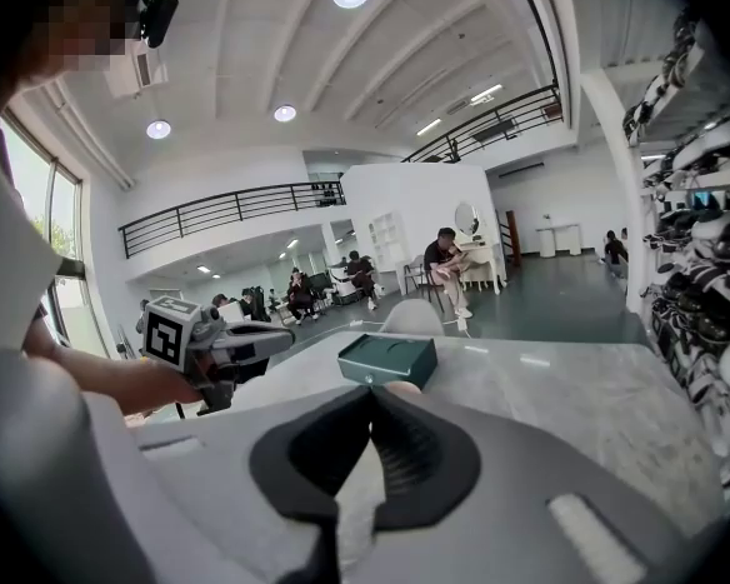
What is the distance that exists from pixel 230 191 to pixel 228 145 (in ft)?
5.204

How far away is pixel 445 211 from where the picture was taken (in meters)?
3.313

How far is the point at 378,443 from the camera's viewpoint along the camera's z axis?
0.296 feet

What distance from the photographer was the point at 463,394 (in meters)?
0.351

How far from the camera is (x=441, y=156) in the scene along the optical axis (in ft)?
15.554

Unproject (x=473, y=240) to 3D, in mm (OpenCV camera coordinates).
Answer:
(1908, -911, 2990)

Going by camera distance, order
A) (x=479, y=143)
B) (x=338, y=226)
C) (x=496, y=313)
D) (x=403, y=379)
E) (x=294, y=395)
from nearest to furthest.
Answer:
(x=403, y=379) < (x=294, y=395) < (x=496, y=313) < (x=479, y=143) < (x=338, y=226)

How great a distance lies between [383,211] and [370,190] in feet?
2.335

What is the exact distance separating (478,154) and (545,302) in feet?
12.373

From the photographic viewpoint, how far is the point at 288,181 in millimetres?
4876

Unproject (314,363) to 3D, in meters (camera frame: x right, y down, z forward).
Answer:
(-0.198, 0.278, 0.698)

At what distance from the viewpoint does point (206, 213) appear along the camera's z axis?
3.892 metres

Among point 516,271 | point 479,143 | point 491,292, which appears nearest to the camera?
point 491,292

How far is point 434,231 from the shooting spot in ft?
11.942

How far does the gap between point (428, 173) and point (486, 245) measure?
1880mm

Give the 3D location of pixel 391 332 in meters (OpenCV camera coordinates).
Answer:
(0.140, 0.209, 0.962)

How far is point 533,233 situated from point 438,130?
5.512 m

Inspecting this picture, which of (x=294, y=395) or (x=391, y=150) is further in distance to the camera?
(x=391, y=150)

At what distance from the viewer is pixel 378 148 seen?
609.4 centimetres

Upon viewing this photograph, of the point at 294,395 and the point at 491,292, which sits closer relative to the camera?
the point at 294,395

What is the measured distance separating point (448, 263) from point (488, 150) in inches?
136.57

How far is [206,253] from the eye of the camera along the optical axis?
4.173 meters

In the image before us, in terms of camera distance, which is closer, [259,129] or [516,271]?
[516,271]
